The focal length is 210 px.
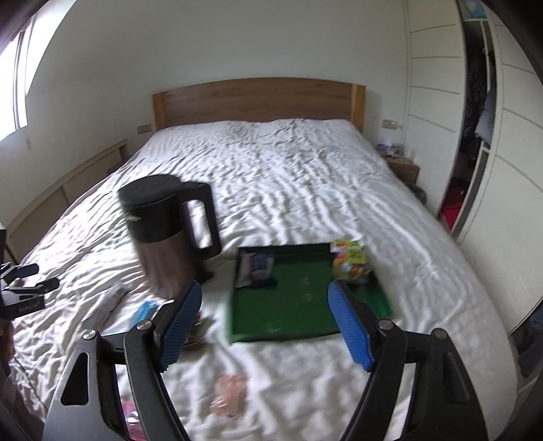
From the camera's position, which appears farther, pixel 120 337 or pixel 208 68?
pixel 208 68

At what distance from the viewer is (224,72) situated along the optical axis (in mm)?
1366

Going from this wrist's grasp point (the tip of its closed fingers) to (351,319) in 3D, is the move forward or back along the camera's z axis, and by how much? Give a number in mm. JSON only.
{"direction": "back", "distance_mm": 46}

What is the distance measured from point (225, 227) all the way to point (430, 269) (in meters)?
0.563

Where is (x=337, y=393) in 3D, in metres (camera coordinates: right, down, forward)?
(0.111, 0.254, 0.231)

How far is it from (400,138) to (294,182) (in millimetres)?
1598

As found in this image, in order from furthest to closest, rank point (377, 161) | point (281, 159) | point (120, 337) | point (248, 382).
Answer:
point (377, 161)
point (281, 159)
point (248, 382)
point (120, 337)

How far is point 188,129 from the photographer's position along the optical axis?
1.361m

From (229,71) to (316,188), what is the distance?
138.5cm

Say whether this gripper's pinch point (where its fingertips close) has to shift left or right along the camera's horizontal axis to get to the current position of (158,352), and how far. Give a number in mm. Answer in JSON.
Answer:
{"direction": "left", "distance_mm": 42}

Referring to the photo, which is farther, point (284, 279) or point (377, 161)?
point (377, 161)

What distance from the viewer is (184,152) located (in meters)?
1.167

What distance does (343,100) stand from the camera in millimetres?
1400

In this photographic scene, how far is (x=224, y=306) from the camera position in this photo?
376 millimetres

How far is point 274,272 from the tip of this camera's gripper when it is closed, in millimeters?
325

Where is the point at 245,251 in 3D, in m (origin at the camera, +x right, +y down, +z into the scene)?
(-0.042, 0.055, 0.467)

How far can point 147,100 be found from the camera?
1479mm

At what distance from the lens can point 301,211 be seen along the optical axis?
631 millimetres

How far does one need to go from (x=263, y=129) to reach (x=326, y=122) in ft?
1.564

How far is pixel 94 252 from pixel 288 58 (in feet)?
5.906

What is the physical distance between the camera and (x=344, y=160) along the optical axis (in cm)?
103.6

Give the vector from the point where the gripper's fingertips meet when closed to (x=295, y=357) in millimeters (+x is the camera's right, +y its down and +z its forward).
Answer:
(49, 175, 160)

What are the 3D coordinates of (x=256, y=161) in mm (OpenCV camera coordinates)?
(-41, -319, 987)

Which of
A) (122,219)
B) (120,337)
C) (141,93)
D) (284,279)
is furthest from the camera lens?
(141,93)

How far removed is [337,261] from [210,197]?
0.292 meters

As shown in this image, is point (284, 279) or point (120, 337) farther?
point (284, 279)

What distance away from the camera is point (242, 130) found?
1353 millimetres
